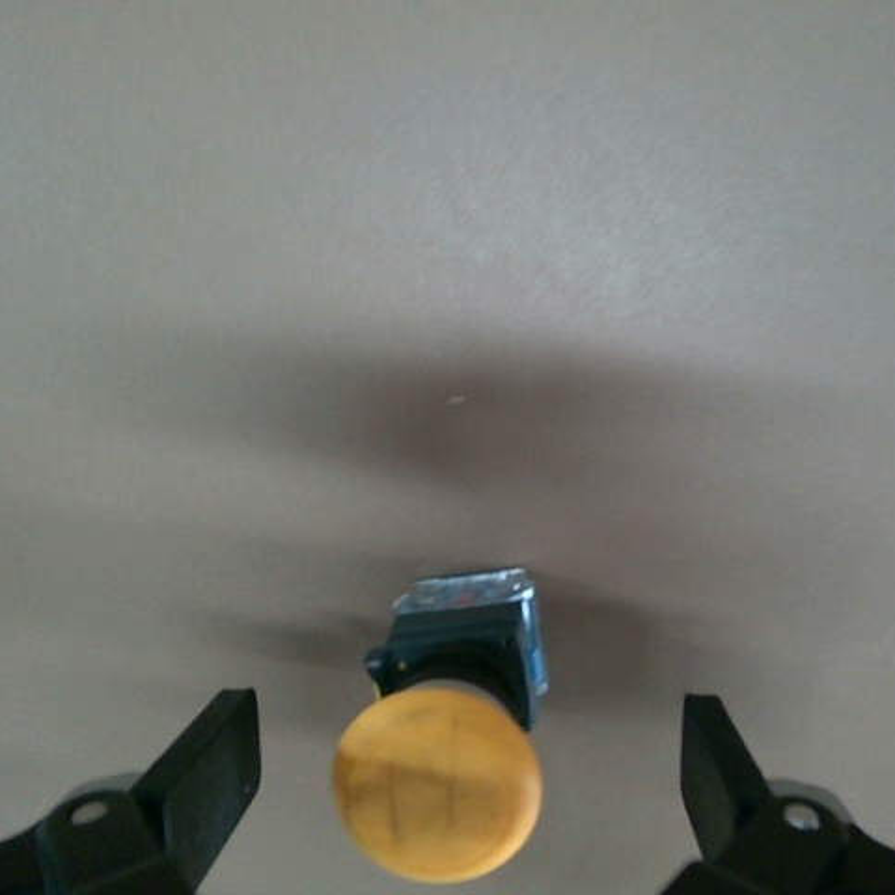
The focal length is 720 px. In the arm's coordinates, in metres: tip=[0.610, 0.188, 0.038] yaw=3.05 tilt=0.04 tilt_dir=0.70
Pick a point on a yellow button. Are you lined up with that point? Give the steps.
Yellow button: at (435, 765)
Where the gripper would land: (477, 713)
Error right in the picture ≈ -0.004 m
Error up in the picture ≈ 0.010 m (measured in the arm's xy plane; from this camera angle, the point appears below the landing spot)
Picture right, in the arm's axes = (cos(yaw), sin(yaw)) = (cos(3.05), sin(3.05)) = (-0.996, 0.091)
Picture up, in the arm's axes = (-sin(yaw), cos(yaw)) = (-0.091, -0.996)
Move = error right * picture right + error up * picture up = -0.004 * (-0.996, 0.091) + 0.010 * (-0.091, -0.996) = (0.003, -0.010) m
Goal = tip + move = (0.610, 0.188) + (0.003, -0.010) = (0.613, 0.178) m
Distance to move = sqrt(0.003^2 + (-0.010)^2) = 0.010 m
Lined up (within 0.02 m)? 0.010 < 0.02, so yes
